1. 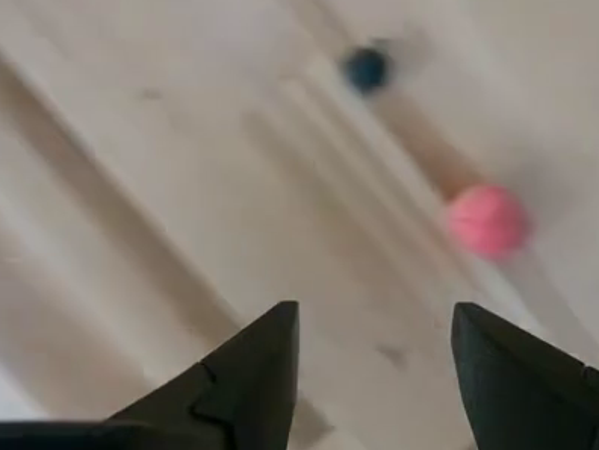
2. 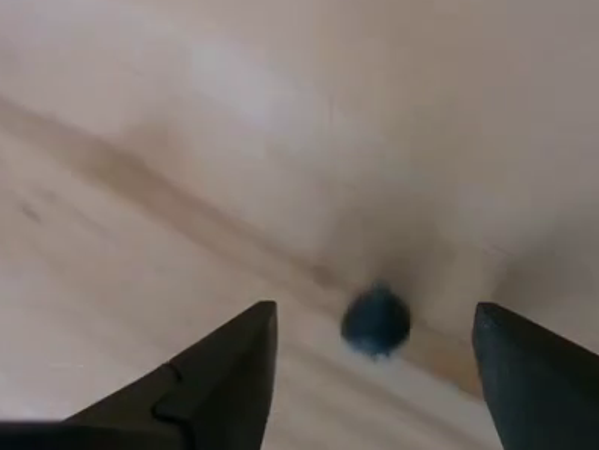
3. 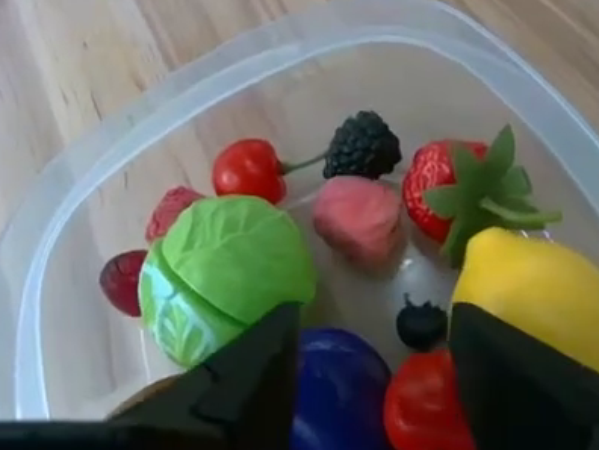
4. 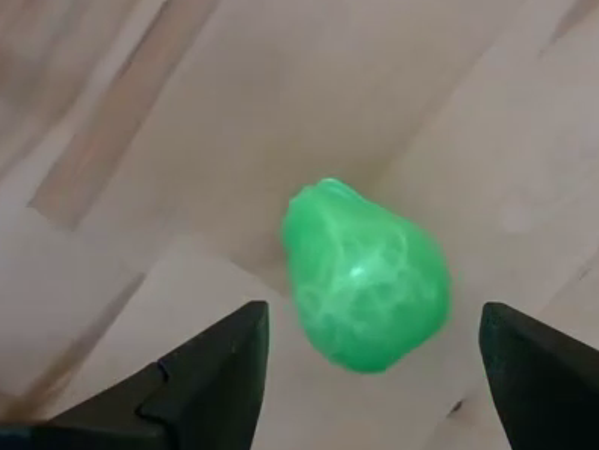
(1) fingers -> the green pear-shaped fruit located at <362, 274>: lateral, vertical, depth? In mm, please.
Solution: 5 mm left, 4 mm up and 19 mm forward.
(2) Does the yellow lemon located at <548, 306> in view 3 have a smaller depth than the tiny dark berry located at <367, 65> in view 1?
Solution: Yes.
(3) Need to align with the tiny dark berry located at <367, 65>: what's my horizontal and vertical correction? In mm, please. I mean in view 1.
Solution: 2 mm left and 55 mm up.
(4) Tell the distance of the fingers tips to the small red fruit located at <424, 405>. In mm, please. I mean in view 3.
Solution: 20 mm.
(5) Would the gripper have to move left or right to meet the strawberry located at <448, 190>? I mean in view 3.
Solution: Right.
